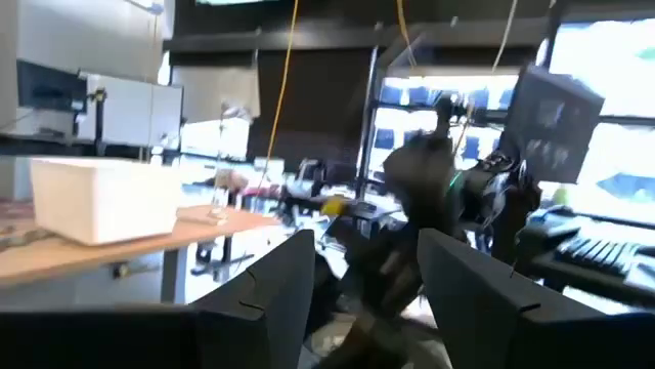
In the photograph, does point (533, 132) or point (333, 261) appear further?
point (533, 132)

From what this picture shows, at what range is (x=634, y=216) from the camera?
2.848m

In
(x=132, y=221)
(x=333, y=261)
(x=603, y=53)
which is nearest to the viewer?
(x=333, y=261)

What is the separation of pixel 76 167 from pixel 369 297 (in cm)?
92.8

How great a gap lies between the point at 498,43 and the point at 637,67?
3.526 feet

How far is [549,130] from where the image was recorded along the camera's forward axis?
1125 millimetres

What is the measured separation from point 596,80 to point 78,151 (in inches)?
171.57

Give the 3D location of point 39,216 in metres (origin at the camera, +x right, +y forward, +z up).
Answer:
(-0.863, 0.970, -0.086)

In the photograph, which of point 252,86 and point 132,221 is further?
point 252,86

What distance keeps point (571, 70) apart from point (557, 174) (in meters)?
2.218

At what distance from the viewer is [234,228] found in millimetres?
1378

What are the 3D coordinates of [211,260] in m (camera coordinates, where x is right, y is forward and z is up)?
(-1.093, 3.027, -0.669)

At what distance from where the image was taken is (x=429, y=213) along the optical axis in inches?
10.42

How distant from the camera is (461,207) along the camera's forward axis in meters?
0.279

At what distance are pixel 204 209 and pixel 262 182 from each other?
3.281ft

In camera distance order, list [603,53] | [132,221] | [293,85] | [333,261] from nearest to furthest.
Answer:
[333,261] → [132,221] → [603,53] → [293,85]

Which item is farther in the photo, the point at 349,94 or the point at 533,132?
the point at 349,94

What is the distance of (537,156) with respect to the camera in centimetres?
113.5

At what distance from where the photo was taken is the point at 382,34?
3.278 m

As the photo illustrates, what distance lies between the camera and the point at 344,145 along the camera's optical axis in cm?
351.0

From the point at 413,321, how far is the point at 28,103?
10.677 ft

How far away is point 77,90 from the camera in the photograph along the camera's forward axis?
267.5 cm

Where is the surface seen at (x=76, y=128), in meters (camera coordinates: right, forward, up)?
(-2.122, 2.732, 0.493)
